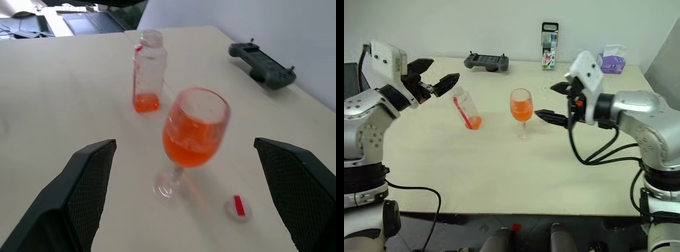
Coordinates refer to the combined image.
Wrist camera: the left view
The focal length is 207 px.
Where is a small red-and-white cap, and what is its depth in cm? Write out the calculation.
Position in the image: (238, 207)
Opposite edges: (230, 199), (247, 220)
Size in pixels = √((247 - 230)² + (220 - 199)²) = 27 px
Physical size ≈ 3.8 cm
Distance from the camera = focal length · physical size / size in pixels = 207 · 3.8 / 27 = 29.1 cm
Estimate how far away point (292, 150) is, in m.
0.08
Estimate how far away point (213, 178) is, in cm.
34.8
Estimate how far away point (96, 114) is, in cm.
41.3
